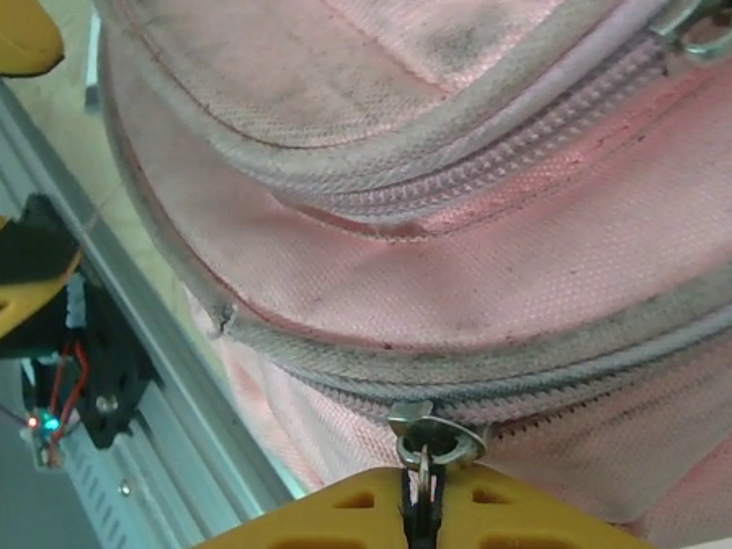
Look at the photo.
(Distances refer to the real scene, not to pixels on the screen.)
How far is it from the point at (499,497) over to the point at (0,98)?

Around 61.1 cm.

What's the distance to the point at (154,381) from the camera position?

Around 38.8 cm.

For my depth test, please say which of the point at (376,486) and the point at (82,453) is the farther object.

The point at (82,453).

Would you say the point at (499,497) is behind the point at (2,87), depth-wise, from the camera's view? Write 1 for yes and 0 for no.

0

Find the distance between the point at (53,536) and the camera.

Around 46.5 cm.

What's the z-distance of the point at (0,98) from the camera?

Around 56.6 cm.

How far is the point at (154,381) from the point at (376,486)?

Around 33.0 cm.

